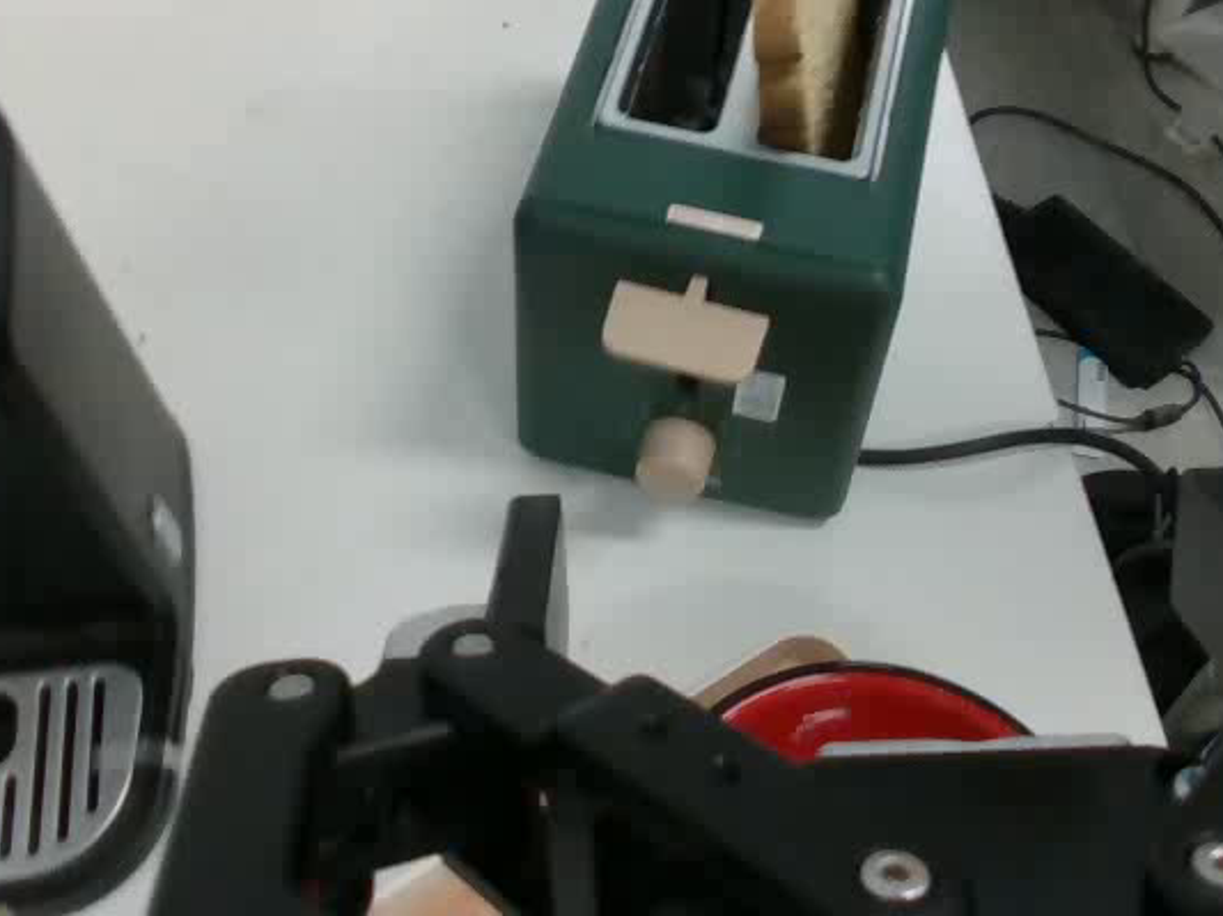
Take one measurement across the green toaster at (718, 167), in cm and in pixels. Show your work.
True span: about 12.2 cm
Edge pixels: (546, 137), (916, 203)
Span in the image = sqrt((916 - 546)^2 + (203 - 137)^2) = 376 px
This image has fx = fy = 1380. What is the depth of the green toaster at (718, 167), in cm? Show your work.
Depth = focal length * true span / span in the image = 1380 * 12.2 / 376 = 44.8 cm
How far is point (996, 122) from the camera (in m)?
1.47
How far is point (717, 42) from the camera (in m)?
0.59
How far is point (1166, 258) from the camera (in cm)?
137.0
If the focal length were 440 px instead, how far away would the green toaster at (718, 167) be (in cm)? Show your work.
Depth = focal length * true span / span in the image = 440 * 12.2 / 376 = 14.3 cm
